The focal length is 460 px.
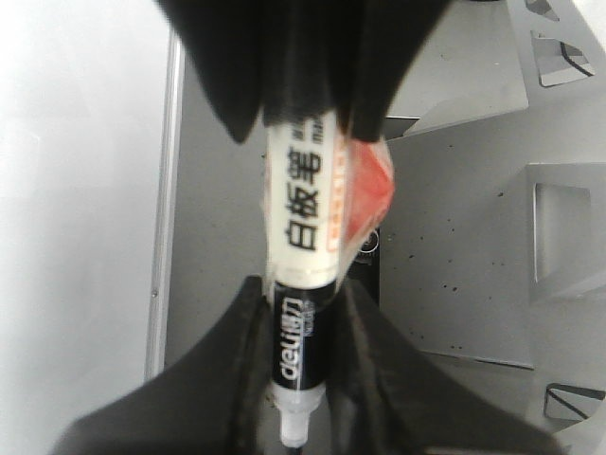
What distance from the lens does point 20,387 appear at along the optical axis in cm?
27.1

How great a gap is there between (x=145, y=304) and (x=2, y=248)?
11.7 cm

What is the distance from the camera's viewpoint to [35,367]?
0.920ft

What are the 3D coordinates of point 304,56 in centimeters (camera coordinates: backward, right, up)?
(-8.0, 0.0, 2.6)

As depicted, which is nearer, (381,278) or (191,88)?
(191,88)

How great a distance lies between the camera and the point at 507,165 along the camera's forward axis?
1.854 ft

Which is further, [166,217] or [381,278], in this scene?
[381,278]

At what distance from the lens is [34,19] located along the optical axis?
0.281 metres

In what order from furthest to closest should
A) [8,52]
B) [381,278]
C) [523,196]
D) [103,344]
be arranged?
[381,278] > [523,196] > [103,344] > [8,52]

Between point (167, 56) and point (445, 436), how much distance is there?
0.382 m

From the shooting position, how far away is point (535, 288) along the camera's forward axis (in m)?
0.502

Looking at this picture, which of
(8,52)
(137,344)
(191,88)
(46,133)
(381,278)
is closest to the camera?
(8,52)

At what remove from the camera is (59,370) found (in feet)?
0.965

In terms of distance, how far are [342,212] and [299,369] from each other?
0.040m

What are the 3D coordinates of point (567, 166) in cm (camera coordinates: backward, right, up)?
(-41.0, 23.1, 3.5)

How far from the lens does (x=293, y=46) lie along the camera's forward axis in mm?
80

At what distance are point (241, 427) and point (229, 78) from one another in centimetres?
5.5

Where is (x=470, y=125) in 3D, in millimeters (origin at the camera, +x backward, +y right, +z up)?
(-635, 226, 110)

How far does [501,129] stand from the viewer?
579 mm

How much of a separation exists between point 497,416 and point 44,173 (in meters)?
0.294

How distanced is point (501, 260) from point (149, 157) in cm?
41.9

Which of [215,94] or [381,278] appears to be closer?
[215,94]

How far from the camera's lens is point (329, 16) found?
75 millimetres
